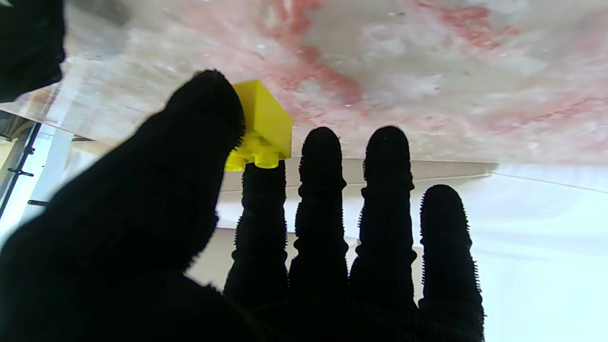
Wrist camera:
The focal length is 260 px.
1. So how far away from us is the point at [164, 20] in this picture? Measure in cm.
19.6 centimeters.
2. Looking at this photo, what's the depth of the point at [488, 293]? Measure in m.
0.307 meters.
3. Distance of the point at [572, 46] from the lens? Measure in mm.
151 millimeters.
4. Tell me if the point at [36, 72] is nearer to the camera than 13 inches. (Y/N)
Y.
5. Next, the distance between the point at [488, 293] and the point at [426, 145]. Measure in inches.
7.6 inches.
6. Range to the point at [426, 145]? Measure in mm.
327 millimeters.
